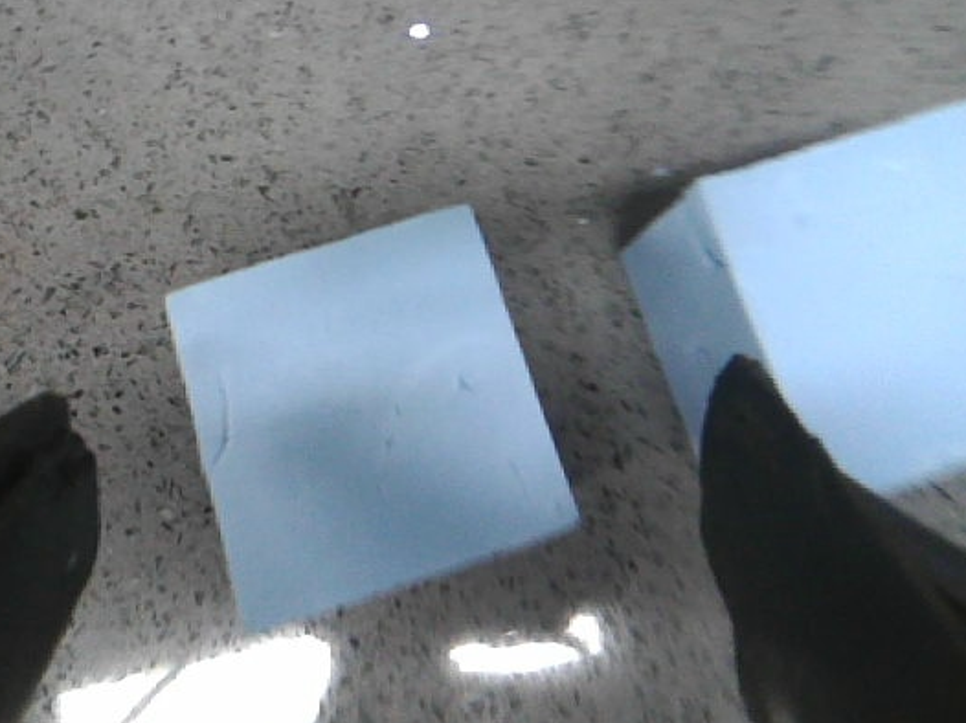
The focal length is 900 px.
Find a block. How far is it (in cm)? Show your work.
Location: (843, 261)
Opposite edges: (799, 153), (899, 489)
Apparent span = sqrt((899 - 799)^2 + (489 - 153)^2) = 351 px
Actual span: about 6.1 cm
Depth = focal length * actual span / apparent span = 900 * 6.1 / 351 = 15.6 cm
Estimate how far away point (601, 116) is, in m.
0.231
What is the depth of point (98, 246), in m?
0.219
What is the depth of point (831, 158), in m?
0.168
